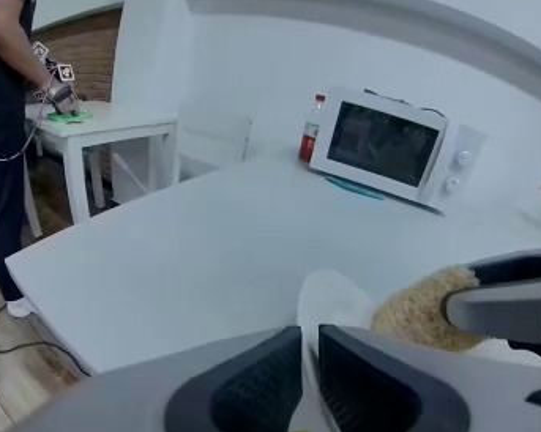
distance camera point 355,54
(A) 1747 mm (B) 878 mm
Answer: (B) 878 mm
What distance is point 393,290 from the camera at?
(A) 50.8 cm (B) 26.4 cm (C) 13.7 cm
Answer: (B) 26.4 cm
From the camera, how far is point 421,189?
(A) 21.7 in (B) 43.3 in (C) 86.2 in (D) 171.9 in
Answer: (A) 21.7 in
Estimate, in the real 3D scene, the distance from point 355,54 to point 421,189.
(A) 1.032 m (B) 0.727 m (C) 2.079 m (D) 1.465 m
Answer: (B) 0.727 m
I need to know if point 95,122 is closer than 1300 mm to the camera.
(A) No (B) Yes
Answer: (B) Yes
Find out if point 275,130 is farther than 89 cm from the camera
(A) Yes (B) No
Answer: (A) Yes
